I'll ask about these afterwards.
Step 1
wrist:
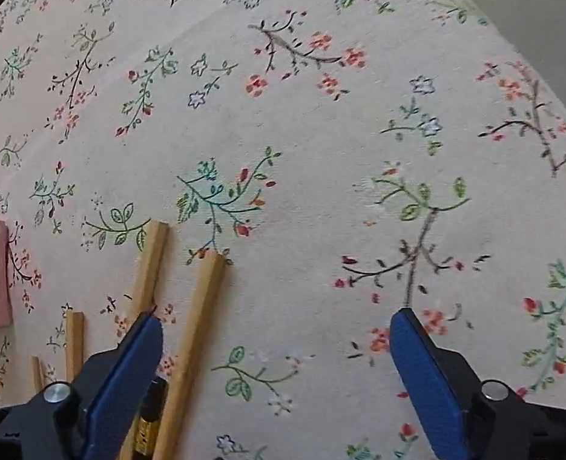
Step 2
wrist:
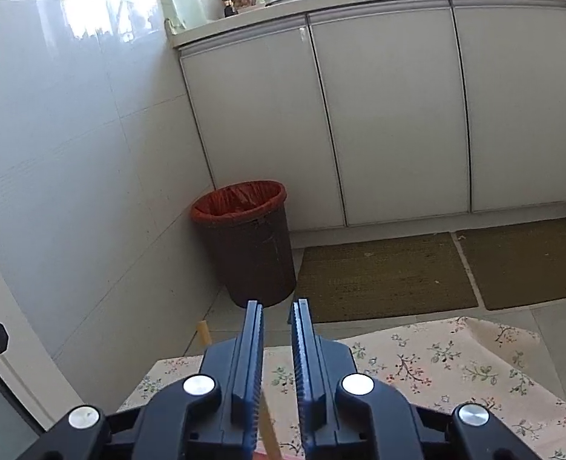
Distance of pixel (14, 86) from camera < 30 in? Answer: yes
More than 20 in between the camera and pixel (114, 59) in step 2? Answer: yes
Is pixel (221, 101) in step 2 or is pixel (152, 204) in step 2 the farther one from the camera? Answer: pixel (221, 101) in step 2
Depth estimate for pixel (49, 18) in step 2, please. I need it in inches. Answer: approx. 20.6 in
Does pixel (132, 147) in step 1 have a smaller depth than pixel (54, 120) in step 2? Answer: yes
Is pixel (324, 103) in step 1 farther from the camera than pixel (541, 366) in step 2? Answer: no
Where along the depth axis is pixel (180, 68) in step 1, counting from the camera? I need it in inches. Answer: approx. 6.8 in
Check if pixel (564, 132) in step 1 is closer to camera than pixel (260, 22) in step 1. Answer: yes
